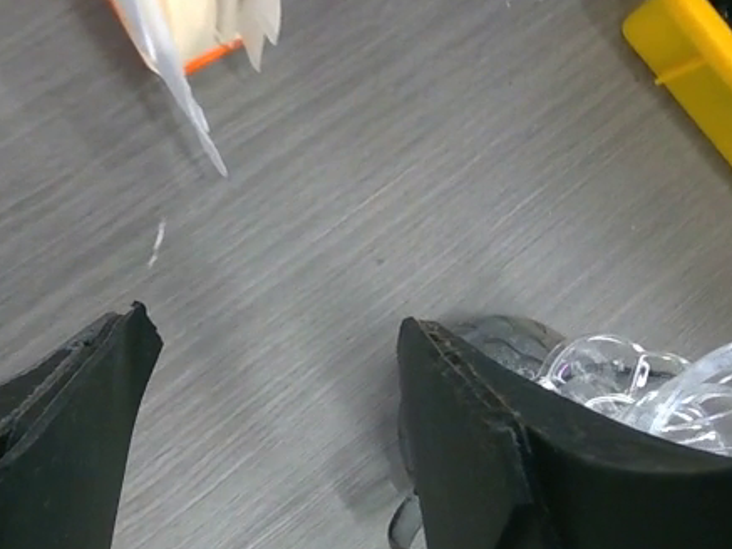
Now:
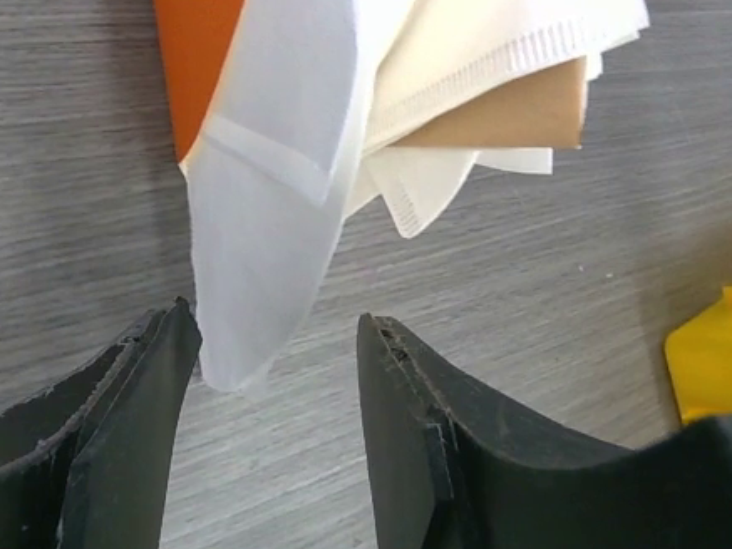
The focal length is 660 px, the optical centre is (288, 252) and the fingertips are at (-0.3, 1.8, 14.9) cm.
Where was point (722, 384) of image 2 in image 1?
[668, 40]
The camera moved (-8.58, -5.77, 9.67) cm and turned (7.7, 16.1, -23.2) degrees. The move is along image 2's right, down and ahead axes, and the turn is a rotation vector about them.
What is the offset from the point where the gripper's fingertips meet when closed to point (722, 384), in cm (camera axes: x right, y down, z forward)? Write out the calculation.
In image 1: (668, 40)
Lens distortion: small
Corrected for the turn = (668, 40) rotated by (-7.7, -16.1, 23.2) degrees = (477, 260)
Parallax in x = 477 - 722 = -245 px
Pixels from centre = 477 - 288 = 189 px
Depth = (focal length * move right - pixels from centre * move ahead) / parallax = (660 * (-8.58) - 189 * 9.67) / (-245) = (-5662.8 - 1827.63) / (-245) = -7490.43 / (-245) = 30.6 cm
Right of the camera: about 20.4 cm
Down from the camera: about 6.2 cm
Offset = (right, down, depth) - fingertips = (20.4, 6.2, 30.6) - (-0.3, 1.8, 14.9) = (20.7, 4.4, 15.7) cm
Between the fingers? no
